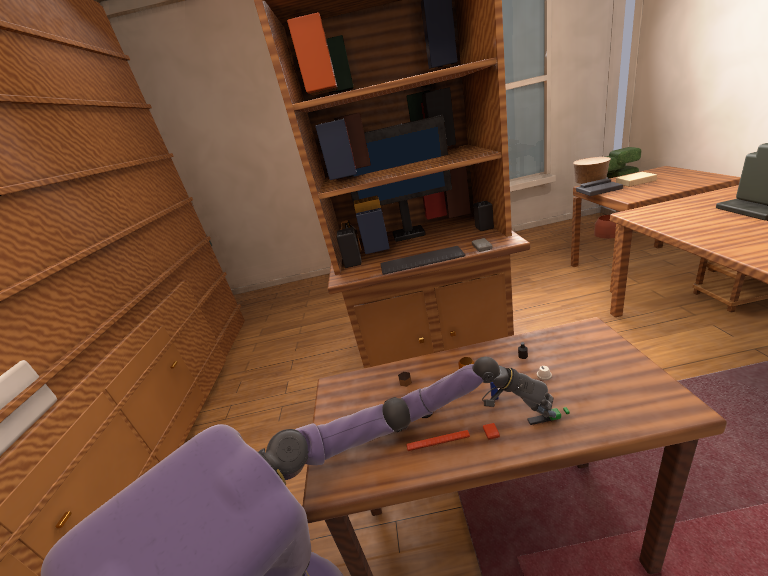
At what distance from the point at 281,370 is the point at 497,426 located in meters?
2.15

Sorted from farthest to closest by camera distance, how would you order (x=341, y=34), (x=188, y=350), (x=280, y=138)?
(x=280, y=138), (x=188, y=350), (x=341, y=34)

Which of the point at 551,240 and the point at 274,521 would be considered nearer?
the point at 274,521

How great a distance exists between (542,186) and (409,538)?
390.6 cm

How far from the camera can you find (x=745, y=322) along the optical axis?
2.24 meters

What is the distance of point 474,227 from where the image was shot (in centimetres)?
197.4

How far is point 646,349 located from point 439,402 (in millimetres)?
1939

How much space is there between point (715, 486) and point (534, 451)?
1175 millimetres

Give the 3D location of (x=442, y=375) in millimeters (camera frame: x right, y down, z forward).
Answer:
(204, 305, 1225)

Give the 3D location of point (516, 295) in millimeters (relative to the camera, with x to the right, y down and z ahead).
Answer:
(1157, 65, 3069)

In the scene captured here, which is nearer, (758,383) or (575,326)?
(575,326)

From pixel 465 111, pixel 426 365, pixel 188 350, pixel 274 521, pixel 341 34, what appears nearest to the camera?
pixel 274 521

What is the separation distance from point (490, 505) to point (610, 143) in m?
4.14

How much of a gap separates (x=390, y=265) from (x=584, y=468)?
1296mm

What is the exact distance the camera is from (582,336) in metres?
1.25

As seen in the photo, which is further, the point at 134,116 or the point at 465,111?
the point at 134,116

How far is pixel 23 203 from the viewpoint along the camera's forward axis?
1.57 meters

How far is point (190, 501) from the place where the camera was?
0.74 meters

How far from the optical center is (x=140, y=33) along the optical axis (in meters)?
3.21

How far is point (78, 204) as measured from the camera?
1860mm

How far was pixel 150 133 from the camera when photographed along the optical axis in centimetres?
266.5

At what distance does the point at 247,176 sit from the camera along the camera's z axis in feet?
12.55

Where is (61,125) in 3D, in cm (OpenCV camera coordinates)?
(-171.1, -86.2, 186.5)
